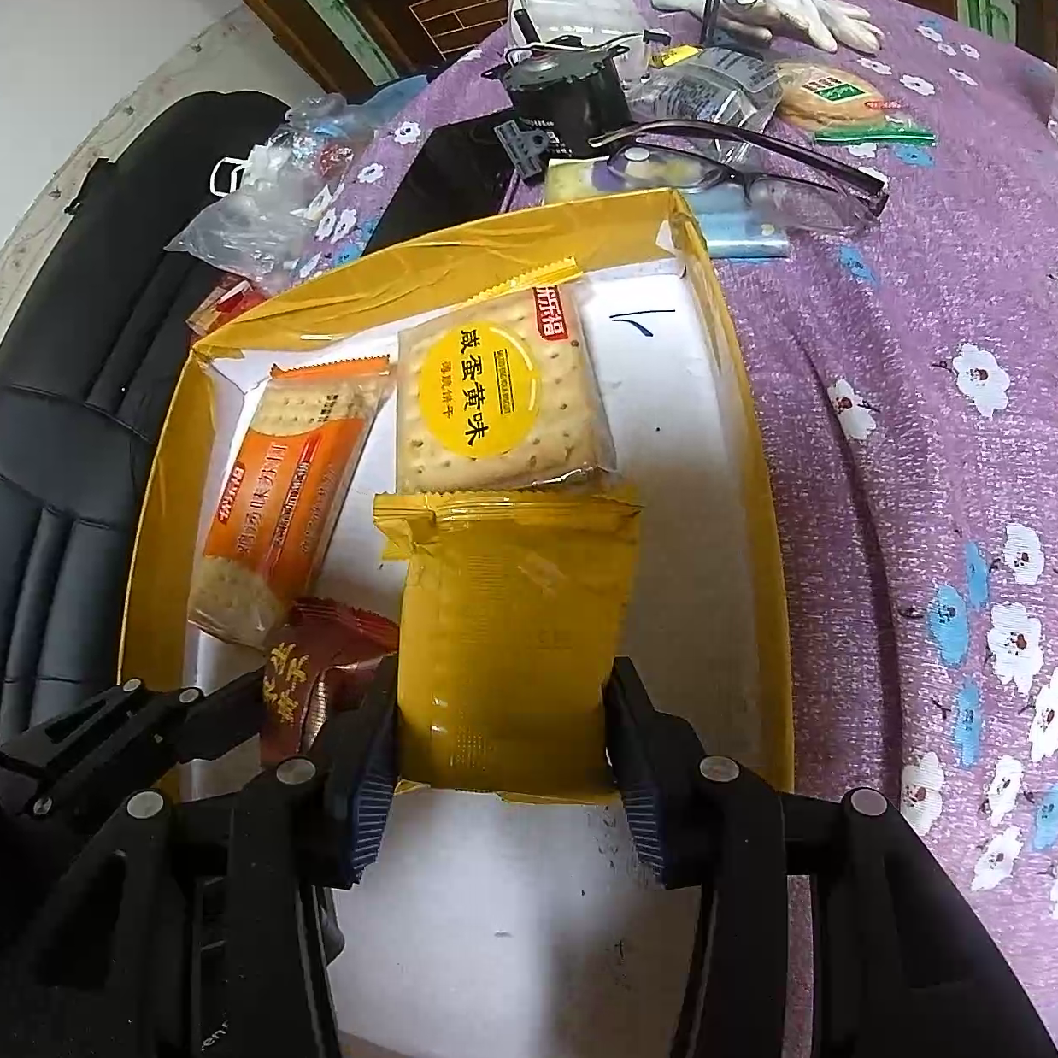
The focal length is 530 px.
How much is the width of the plain yellow packet (cm)? A rough figure will do.
Answer: 4 cm
What would a ruler say the plain yellow packet is, lengthwise (cm)? A rough figure will do.
Answer: 6 cm
The plain yellow packet or the red candy wrapper at (325, 650), farther from camera?
Answer: the red candy wrapper
